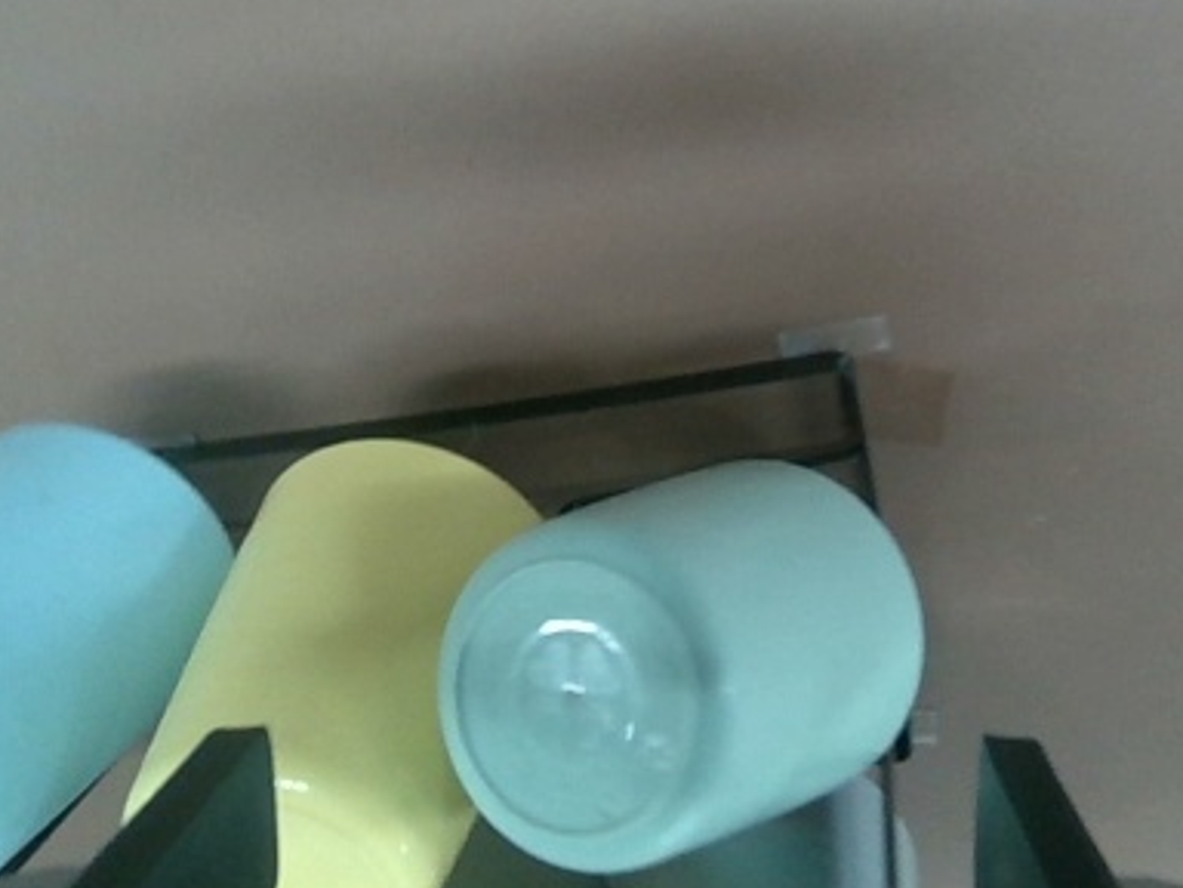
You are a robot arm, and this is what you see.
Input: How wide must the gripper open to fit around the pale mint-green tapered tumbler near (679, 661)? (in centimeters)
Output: 6.0 centimeters
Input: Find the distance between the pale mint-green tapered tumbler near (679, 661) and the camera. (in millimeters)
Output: 193 millimeters
